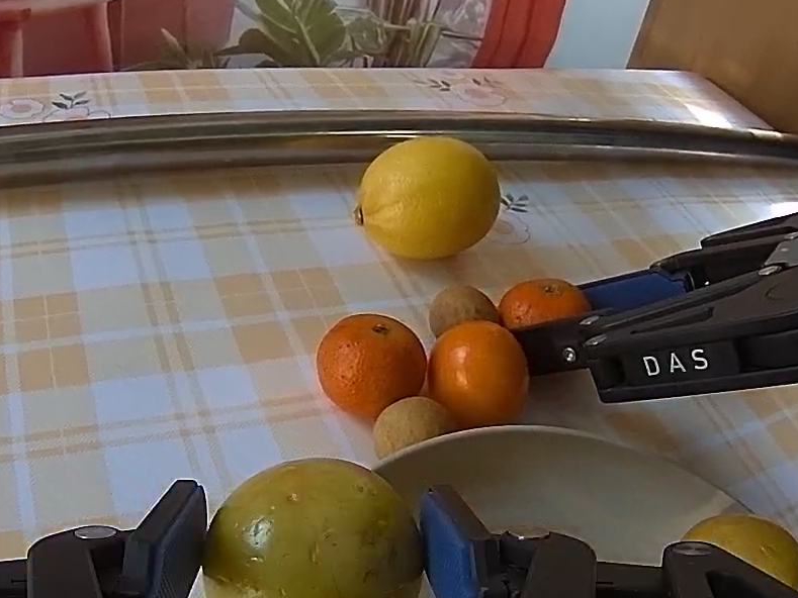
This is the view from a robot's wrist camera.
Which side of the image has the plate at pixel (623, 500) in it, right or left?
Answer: Right
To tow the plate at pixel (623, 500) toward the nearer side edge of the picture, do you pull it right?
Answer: Yes
